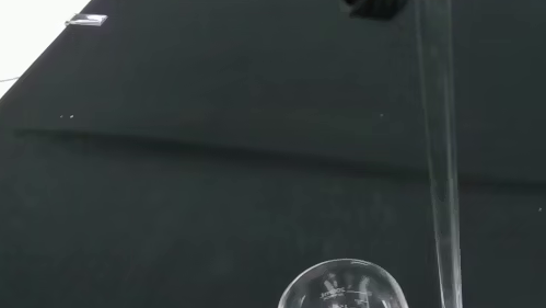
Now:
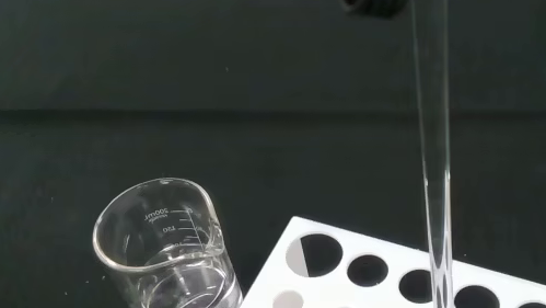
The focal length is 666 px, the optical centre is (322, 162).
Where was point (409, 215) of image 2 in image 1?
out of view
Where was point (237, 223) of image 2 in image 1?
hidden
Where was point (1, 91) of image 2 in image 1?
[152, 117]
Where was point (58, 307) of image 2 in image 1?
out of view
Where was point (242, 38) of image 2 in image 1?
[396, 82]
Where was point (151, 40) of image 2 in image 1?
[301, 75]
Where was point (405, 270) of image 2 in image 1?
out of view
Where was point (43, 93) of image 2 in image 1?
[193, 124]
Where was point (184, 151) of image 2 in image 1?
[338, 204]
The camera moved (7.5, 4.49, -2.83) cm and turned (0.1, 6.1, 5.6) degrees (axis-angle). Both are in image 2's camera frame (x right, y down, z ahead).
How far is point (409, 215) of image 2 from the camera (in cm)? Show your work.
Match in image 1: out of view, so can't triangulate
Depth: about 48.9 cm
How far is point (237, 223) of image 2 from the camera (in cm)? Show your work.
Match in image 1: hidden, so can't triangulate
Depth: about 50.1 cm
